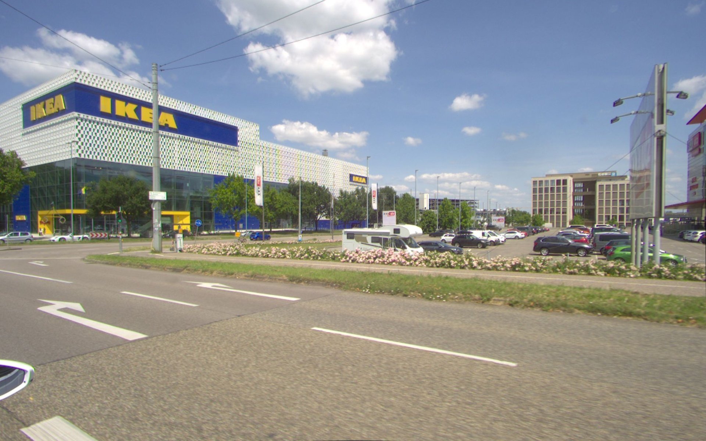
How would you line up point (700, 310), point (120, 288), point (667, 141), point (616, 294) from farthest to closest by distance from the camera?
point (667, 141) → point (120, 288) → point (616, 294) → point (700, 310)

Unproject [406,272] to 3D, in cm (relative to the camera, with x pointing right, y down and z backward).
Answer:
(175, 141, -1181)

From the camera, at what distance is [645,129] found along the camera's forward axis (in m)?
12.4

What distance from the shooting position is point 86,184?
203 feet

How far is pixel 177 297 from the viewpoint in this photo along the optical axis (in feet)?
26.6

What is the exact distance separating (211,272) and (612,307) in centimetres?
1138

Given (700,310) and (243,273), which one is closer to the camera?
(700,310)

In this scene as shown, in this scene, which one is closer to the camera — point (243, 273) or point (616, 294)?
point (616, 294)

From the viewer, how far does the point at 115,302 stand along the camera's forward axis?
7525 mm

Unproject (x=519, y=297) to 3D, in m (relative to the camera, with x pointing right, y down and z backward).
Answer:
(3.43, 1.39, -7.49)

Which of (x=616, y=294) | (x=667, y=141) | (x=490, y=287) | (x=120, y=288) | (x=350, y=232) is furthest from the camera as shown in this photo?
(x=350, y=232)

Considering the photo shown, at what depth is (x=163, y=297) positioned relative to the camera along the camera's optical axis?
26.5ft

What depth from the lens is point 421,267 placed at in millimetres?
13592

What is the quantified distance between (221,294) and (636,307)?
847cm

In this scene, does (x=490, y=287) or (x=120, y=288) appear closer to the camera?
(x=490, y=287)

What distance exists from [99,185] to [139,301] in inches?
2801

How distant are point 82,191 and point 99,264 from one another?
64170 millimetres

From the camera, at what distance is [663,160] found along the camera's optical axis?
35.1ft

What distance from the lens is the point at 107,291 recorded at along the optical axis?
8839 mm

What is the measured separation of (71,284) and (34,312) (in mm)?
3846

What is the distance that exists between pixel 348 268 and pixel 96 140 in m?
84.4

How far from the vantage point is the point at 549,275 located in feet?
35.9

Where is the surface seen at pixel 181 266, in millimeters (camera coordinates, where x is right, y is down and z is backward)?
(-6624, 1451, -13884)
